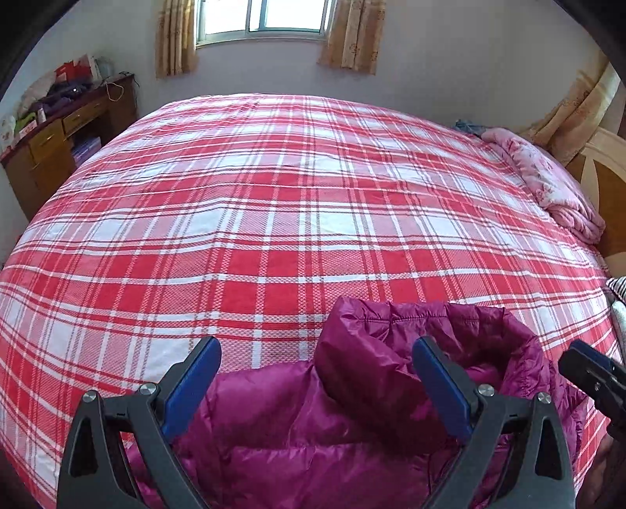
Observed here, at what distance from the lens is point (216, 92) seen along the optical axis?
1.322 meters

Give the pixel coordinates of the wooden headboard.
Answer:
(603, 165)

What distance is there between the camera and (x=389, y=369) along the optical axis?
0.124 meters

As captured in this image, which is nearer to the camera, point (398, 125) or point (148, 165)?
point (148, 165)

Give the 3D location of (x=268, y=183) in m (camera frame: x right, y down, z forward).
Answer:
(-0.069, -0.126, 0.336)

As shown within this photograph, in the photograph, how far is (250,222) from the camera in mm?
277

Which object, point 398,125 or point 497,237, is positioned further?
point 398,125

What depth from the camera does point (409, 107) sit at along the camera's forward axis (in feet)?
4.543

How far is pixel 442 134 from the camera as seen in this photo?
2.307ft

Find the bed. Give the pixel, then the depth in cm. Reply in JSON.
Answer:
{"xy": [273, 219], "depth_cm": 28.7}

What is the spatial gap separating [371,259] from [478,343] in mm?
146

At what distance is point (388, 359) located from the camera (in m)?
0.128

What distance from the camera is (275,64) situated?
3.949ft

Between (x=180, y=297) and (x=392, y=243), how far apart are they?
0.806 ft

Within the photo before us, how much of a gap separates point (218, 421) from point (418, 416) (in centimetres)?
11.9

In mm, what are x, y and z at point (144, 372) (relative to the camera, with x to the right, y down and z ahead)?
(-149, 91, 157)

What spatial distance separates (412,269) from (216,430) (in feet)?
0.809

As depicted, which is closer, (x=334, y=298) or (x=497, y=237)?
(x=334, y=298)

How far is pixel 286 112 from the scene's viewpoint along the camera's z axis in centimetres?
59.0
